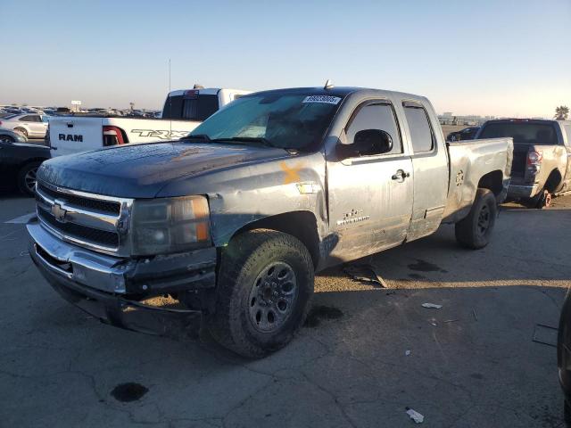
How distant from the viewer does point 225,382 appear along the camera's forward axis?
3004 millimetres

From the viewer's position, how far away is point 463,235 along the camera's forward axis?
6082mm

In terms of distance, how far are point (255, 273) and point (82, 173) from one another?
4.27ft

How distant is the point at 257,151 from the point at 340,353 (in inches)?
65.0

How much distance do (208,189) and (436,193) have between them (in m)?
2.91

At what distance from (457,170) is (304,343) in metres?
2.92

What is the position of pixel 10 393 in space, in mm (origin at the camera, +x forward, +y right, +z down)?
(2832, -1717, 1121)

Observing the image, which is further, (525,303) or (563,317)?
(525,303)

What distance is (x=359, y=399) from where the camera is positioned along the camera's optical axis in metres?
2.84

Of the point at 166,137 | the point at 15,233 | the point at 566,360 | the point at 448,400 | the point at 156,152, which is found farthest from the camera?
the point at 166,137

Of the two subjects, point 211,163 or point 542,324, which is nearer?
point 211,163

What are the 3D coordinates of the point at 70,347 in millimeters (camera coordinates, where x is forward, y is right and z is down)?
(3396, -1605, 998)

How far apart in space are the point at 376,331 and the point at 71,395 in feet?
7.52

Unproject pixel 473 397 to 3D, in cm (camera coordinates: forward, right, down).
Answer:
(289, 120, 117)

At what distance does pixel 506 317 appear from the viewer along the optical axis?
4086 millimetres

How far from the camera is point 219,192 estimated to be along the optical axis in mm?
2832

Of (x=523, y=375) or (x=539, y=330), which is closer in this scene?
(x=523, y=375)

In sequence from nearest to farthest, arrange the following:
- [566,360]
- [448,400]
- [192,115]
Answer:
1. [566,360]
2. [448,400]
3. [192,115]

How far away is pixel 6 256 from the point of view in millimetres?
5391

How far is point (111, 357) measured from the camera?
130 inches

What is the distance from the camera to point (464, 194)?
548 centimetres

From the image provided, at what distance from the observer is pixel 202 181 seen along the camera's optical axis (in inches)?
110

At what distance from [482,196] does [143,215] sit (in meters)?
4.78
